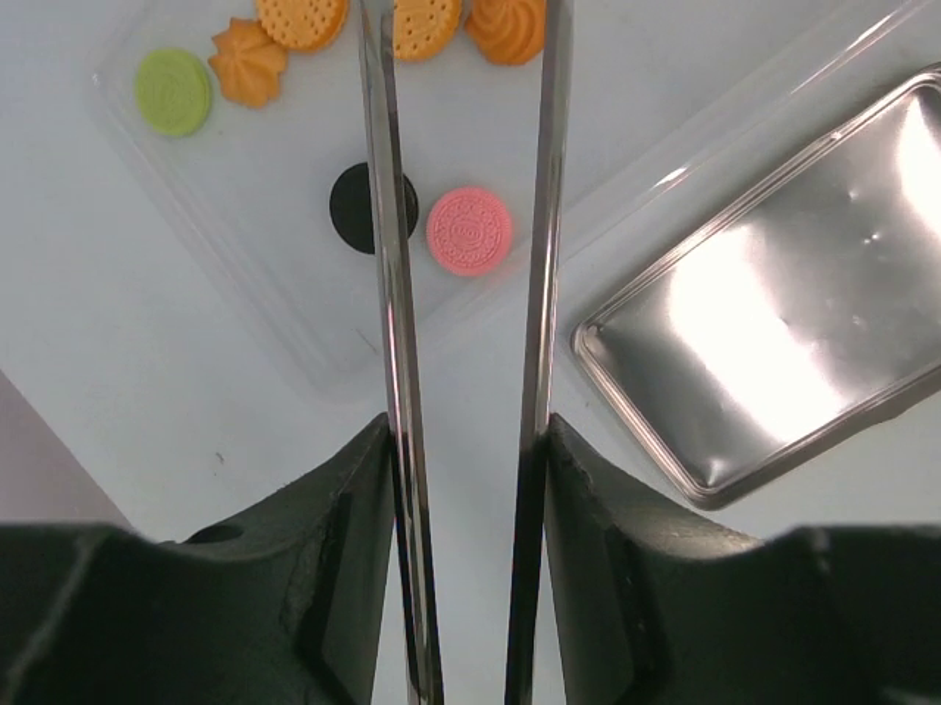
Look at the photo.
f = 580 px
(1) Which of the two, the tray at column 782, row 331 or the round pink embossed cookie at column 468, row 223, is closer to the gripper's fingertips right now? Format: JSON
Solution: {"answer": "round pink embossed cookie"}
(2) Does the tray at column 782, row 331 need to move down or up in the image so that it reaches the round black sandwich cookie at column 350, row 206? Format: JSON
Solution: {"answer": "up"}
(3) In relation to the tray at column 782, row 331, is the round black sandwich cookie at column 350, row 206 right or left in the image? Format: JSON
Solution: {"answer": "left"}
(4) fingertips past the round black sandwich cookie at column 350, row 206 after moving the gripper 24 cm forward? Format: JSON
Solution: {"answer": true}
